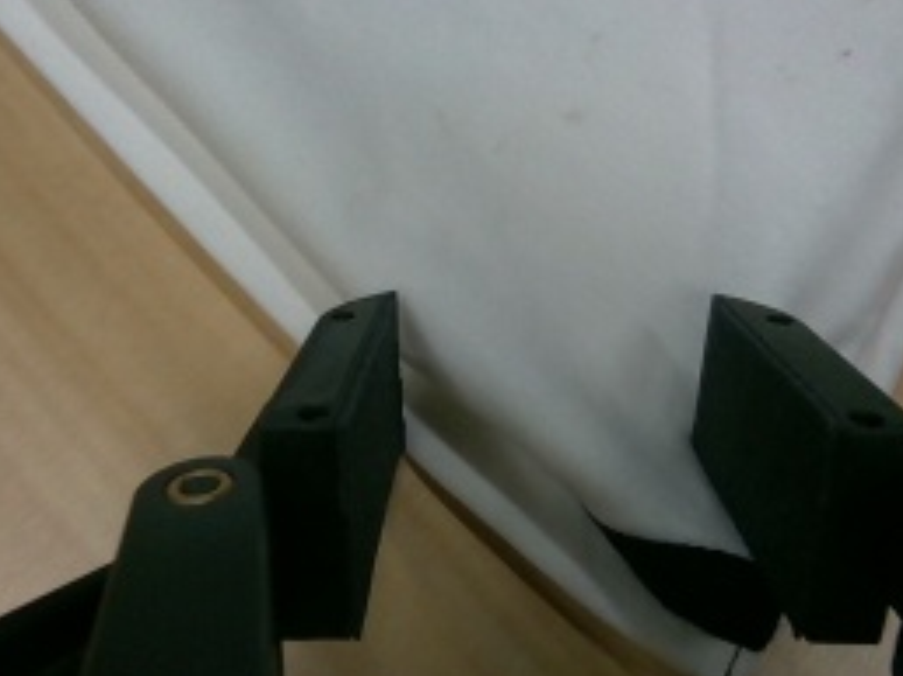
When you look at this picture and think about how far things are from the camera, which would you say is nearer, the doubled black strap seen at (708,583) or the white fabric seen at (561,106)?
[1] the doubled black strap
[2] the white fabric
[1]
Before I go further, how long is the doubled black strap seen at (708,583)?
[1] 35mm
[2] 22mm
[2]
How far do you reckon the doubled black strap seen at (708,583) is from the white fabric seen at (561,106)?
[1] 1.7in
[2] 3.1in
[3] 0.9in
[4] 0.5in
[2]
